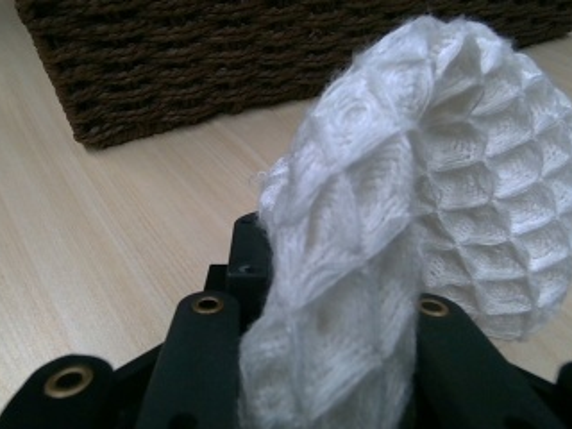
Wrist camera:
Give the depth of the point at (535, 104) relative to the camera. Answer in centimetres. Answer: 8.5 cm
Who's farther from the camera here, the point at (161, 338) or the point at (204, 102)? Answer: the point at (204, 102)
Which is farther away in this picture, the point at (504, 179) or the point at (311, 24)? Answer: the point at (311, 24)
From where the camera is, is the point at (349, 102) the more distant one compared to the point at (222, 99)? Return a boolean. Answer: false
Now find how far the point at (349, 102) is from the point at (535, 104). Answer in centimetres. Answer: 4.5 cm
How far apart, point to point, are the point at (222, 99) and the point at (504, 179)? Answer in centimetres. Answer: 17.3 cm
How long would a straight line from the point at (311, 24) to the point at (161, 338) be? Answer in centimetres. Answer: 18.2 cm
